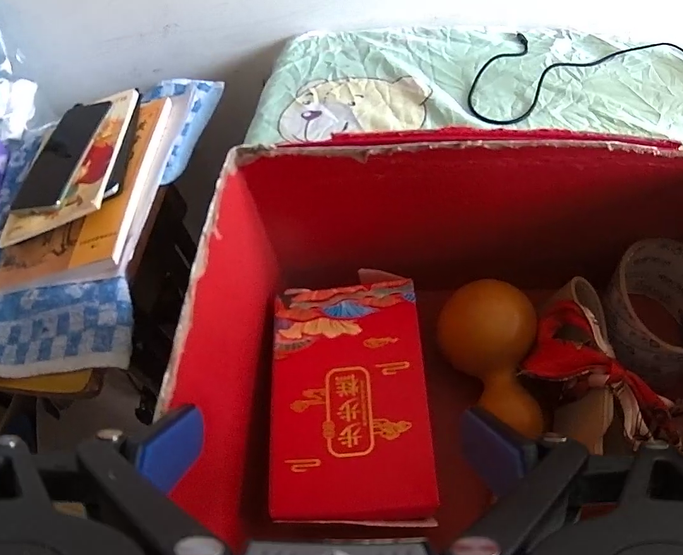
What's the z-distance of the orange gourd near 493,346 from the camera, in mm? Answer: That's 236mm.
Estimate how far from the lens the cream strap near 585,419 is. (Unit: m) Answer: Somewhere near 0.22m.
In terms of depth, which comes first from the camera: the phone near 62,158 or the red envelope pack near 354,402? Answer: The red envelope pack, by the look of it.
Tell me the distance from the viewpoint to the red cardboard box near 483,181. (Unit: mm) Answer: It's about 232mm away.
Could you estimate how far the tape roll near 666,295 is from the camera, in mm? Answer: Somewhere near 274mm.
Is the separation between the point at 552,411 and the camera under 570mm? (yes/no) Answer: yes
